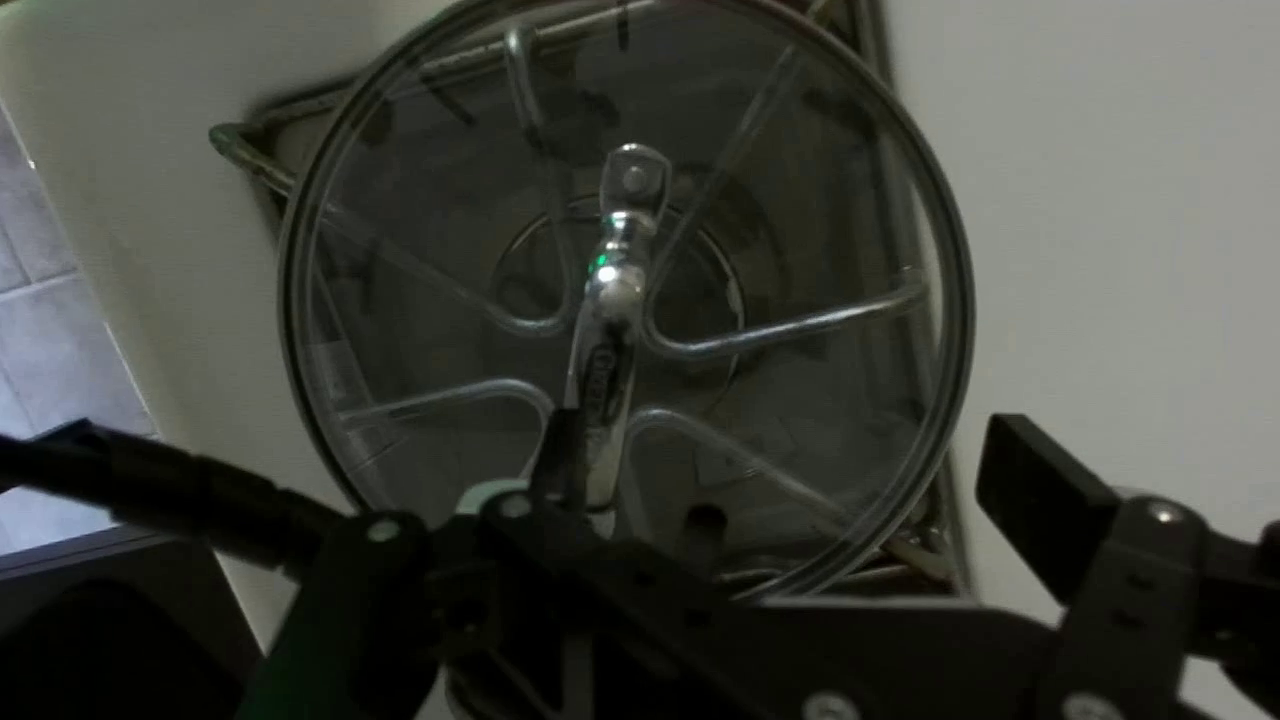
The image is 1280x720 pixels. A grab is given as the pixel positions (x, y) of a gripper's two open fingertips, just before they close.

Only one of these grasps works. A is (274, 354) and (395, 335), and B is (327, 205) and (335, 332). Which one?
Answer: A

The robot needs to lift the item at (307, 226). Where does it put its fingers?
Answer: [[268, 271], [394, 270]]

